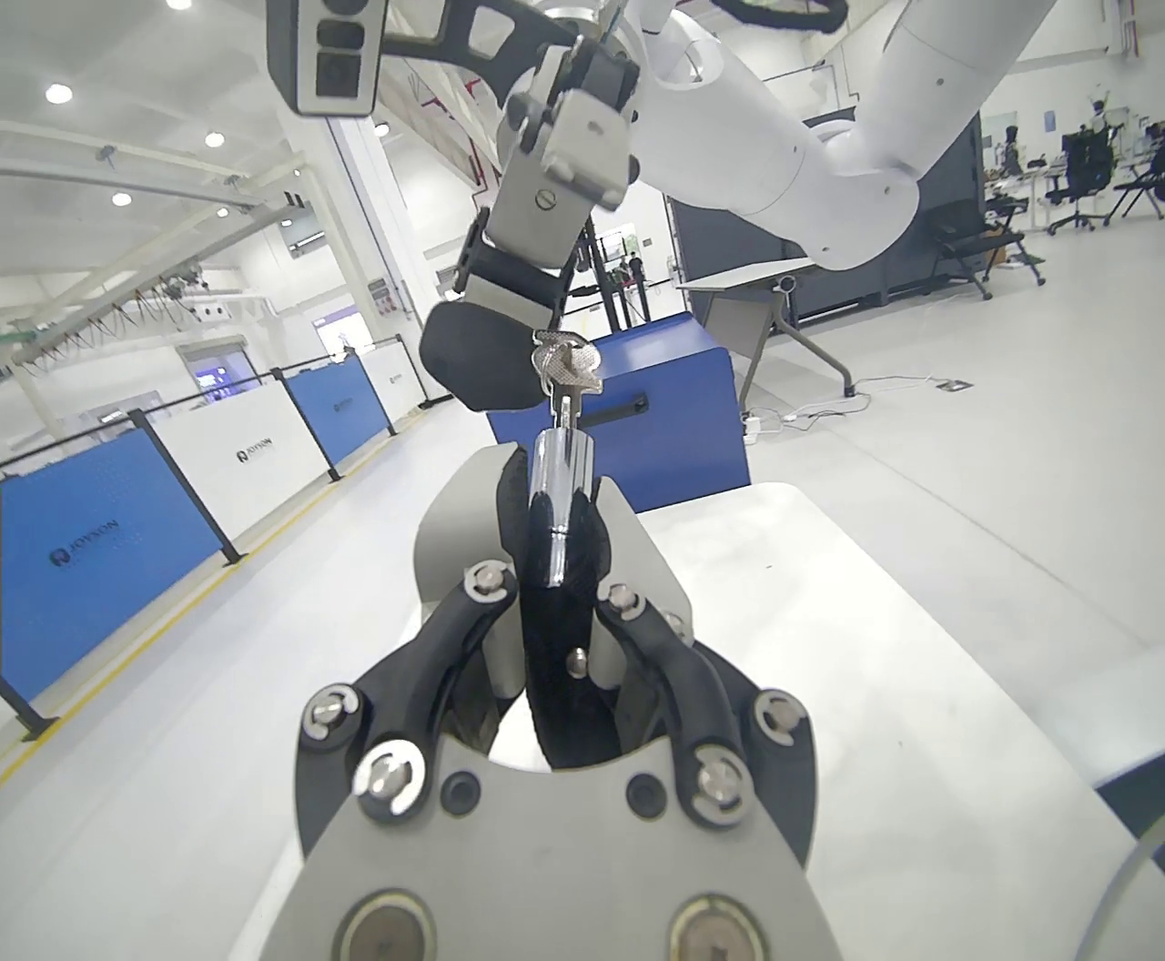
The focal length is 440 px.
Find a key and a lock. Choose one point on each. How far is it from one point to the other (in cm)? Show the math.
Key: at (571, 374), depth ≈ 14.3 cm
Lock: at (559, 472), depth ≈ 12.8 cm
Offset in the image plane ≈ 3.3 cm
Depth offset = 14.3 - 12.8 = 1.5 cm
Distance = sqrt(offset in the image plane^2 + depth offset^2) = sqrt(3.3^2 + 1.5^2) = 3.6 cm
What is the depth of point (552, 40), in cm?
18.0
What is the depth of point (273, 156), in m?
4.642
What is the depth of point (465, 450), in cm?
374.2
